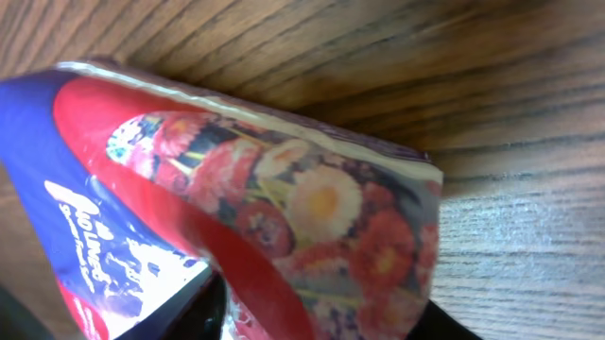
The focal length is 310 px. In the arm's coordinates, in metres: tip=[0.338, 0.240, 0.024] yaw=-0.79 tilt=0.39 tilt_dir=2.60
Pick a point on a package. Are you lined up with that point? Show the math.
Package: at (175, 178)
Where the gripper would land: (330, 218)
Offset right in the image ≈ -0.030 m
Offset up in the image ≈ 0.035 m
Image right, in the arm's axes = (cos(yaw), sin(yaw)) = (cos(-0.79), sin(-0.79)) = (0.704, -0.710)
Image up, in the arm's axes = (-sin(yaw), cos(yaw)) = (0.710, 0.704)
Move = offset right · image right + offset up · image up = -0.030 · (0.704, -0.710) + 0.035 · (0.710, 0.704) = (0.004, 0.046) m
Goal = tip + move = (0.338, 0.240) + (0.004, 0.046) = (0.342, 0.286) m
Length of the move = √(0.004² + 0.046²) = 0.046 m
Lined up (within 0.02 m)? 0.046 ≥ 0.02, so no
